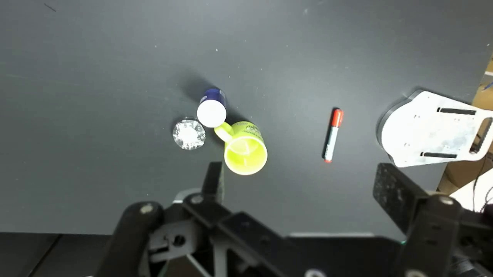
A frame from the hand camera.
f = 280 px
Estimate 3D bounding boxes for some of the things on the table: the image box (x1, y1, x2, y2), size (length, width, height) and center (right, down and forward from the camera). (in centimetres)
- blue and white bottle: [197, 88, 226, 128]; [5.0, 4.8, 10.8]; [-6.9, -6.7, 56.6] cm

